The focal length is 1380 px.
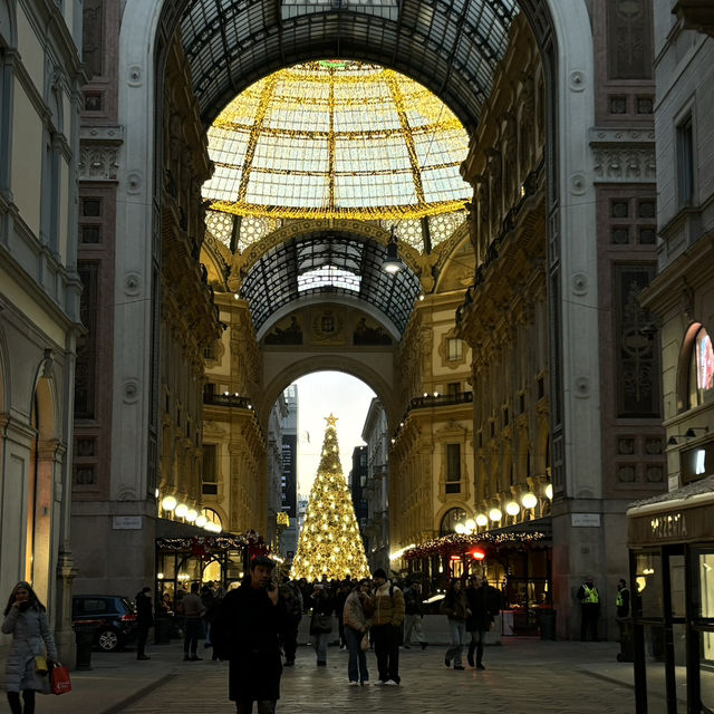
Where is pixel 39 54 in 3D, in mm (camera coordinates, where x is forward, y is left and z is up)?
(21797, 5012, 4783)

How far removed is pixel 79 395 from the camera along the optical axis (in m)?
34.4

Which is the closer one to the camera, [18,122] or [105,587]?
[18,122]

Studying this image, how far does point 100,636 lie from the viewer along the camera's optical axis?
30.5 metres

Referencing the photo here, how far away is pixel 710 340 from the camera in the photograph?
2156 cm

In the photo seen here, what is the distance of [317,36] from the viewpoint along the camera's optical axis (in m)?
55.2

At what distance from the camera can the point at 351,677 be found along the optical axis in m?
22.0

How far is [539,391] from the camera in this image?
4100 centimetres

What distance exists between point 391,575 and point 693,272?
59239mm

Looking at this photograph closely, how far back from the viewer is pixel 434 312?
7469cm

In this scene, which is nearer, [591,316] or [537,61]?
[591,316]

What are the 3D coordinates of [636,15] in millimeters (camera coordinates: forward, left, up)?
(36000, -7289, 8919)

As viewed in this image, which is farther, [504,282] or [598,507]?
[504,282]

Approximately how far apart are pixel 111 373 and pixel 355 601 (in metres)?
14.5

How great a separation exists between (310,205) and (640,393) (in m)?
44.9

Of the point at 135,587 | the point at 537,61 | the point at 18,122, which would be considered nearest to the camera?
the point at 18,122

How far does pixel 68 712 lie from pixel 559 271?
21.9 metres

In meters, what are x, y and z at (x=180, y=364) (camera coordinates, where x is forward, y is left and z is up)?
(50.16, 6.43, -0.26)

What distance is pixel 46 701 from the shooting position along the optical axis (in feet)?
59.1

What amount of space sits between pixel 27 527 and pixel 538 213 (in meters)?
21.2

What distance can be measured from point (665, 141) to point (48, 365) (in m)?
11.3

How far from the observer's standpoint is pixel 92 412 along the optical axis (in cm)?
3434

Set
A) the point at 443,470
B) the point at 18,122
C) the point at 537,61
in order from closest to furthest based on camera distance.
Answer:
the point at 18,122 < the point at 537,61 < the point at 443,470
